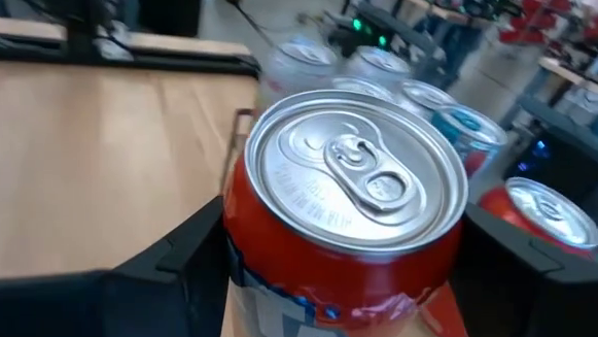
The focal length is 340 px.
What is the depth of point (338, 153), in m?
0.086
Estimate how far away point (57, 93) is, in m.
0.574
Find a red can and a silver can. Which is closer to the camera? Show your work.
Red can: pixel (524, 203), depth: about 21.2 cm
Silver can: pixel (376, 65), depth: about 32.6 cm
Depths: 21.2 < 32.6
Answer: red can
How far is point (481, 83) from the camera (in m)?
3.472
